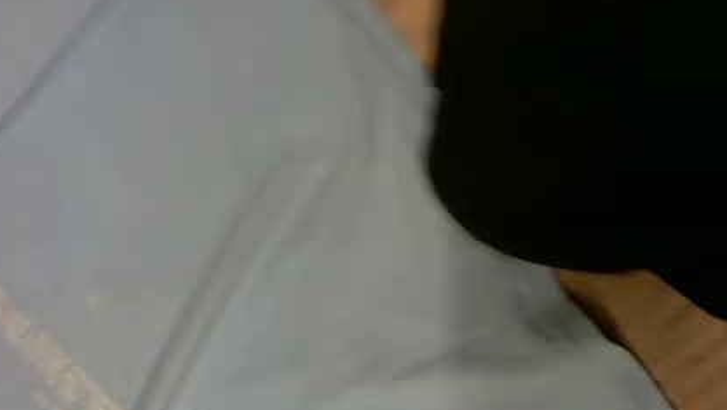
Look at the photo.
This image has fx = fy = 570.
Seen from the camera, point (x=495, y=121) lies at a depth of 20.9 cm.
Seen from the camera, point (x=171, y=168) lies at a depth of 26.2 cm.
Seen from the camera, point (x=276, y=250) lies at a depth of 25.7 cm.
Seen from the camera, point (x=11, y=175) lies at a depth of 29.0 cm.
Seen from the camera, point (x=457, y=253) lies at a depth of 23.3 cm.
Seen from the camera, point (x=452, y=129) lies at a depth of 21.8 cm.
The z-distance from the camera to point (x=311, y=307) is 25.9 cm.
